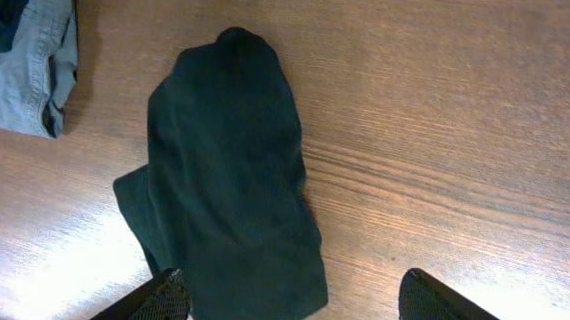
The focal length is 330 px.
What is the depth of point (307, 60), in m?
0.301
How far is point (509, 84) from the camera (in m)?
0.256
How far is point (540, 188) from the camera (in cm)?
25.3
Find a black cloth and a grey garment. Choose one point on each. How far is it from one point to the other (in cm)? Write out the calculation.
Black cloth: at (215, 211), depth: about 27.2 cm
Grey garment: at (28, 81), depth: about 34.5 cm
Difference across the image: about 25.5 cm
Depth difference = 34.5 - 27.2 = 7.3 cm
Straight-line distance = sqrt(difference across the image^2 + depth difference^2) = sqrt(25.5^2 + 7.3^2) = 26.5 cm
